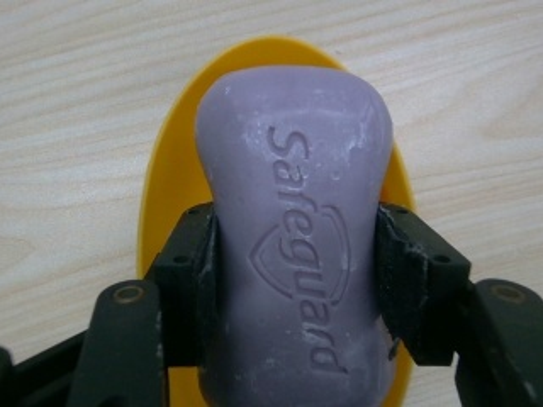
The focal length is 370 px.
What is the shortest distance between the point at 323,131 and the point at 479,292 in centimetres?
4.0

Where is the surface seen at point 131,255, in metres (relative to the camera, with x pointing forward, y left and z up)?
(0.153, 0.059, -0.022)

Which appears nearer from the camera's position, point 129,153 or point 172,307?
point 172,307

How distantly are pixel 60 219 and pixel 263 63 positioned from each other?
10.8cm

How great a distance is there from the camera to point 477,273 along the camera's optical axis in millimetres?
158

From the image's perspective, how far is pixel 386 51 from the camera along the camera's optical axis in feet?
0.559

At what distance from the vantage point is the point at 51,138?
15.8 centimetres

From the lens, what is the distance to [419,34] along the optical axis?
17.2 centimetres

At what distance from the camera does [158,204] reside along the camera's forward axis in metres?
0.095

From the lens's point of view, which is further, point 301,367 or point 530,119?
point 530,119

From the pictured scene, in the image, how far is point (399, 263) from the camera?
0.075 m

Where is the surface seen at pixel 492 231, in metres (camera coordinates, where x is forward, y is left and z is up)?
(0.161, -0.096, -0.012)

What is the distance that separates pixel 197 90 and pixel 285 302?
0.220ft

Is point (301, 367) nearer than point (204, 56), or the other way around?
point (301, 367)

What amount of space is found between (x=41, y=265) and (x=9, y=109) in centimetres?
7.0

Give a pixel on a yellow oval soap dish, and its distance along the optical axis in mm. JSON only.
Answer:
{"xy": [168, 187], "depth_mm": 98}

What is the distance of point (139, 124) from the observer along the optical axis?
16.1 centimetres

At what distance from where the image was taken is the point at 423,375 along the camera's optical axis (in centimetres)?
15.3
